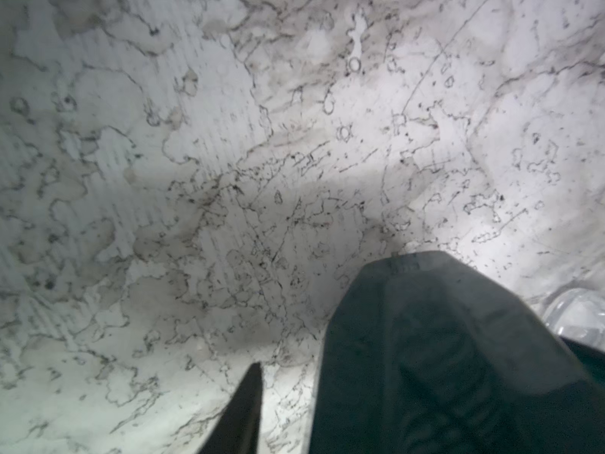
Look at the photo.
How far is the spot at 492,182 from where the picture was taken?
The camera is separated from the spot at 492,182 by 0.137 meters.
The spot at 88,423 is how far from the spot at 453,143?
The straight-line distance between the spot at 453,143 and the spot at 88,423 is 0.209 meters.
Looking at this photo, would you say the spot at 453,143 is nearer to the camera than the spot at 223,183?
No.
need distance the spot at 223,183 to the spot at 81,432
The Euclidean distance from the spot at 223,183 to the spot at 81,432 measures 0.120 meters.
Let me know the depth of the spot at 408,211.
The distance from the camera to the spot at 408,211 is 0.129 meters.
How distant is the spot at 294,132 from the spot at 492,182?
The real-world distance between the spot at 492,182 and the spot at 294,132 is approximately 0.109 meters.
